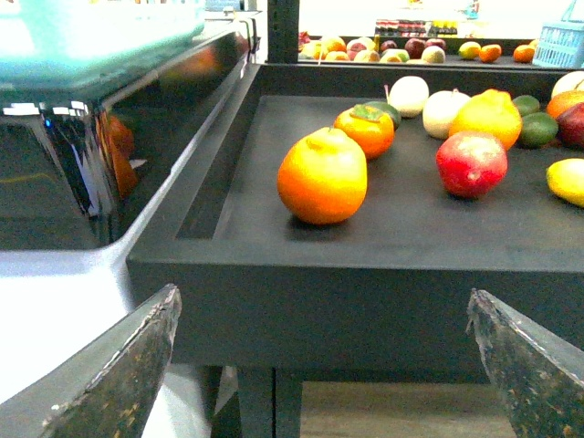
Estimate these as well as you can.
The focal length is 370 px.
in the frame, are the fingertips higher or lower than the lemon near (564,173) Lower.
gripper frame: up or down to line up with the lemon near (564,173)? Down.
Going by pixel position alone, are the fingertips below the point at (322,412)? No.
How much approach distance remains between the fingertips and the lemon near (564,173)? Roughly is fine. Approx. 31 cm.
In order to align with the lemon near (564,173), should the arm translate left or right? Right.
